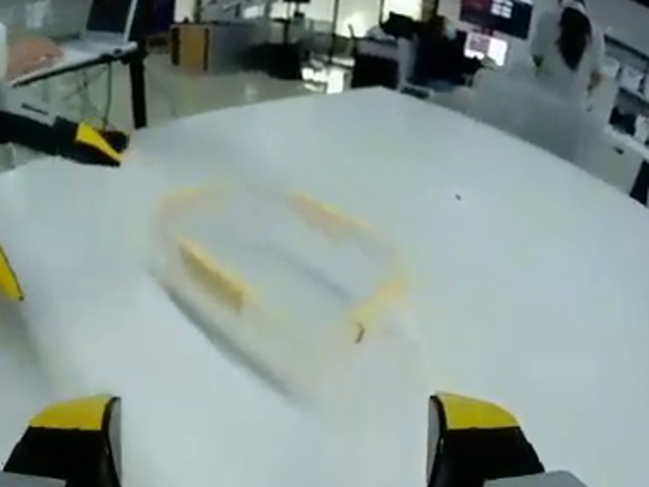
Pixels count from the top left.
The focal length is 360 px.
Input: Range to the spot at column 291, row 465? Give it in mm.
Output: 187 millimeters.
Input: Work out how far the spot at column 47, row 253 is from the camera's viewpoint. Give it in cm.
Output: 28.5 centimeters.
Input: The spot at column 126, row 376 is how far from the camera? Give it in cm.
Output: 21.0 centimeters.
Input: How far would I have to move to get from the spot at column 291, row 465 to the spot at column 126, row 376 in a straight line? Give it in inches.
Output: 4.9 inches.
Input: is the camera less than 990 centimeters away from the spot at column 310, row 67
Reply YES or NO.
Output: YES.
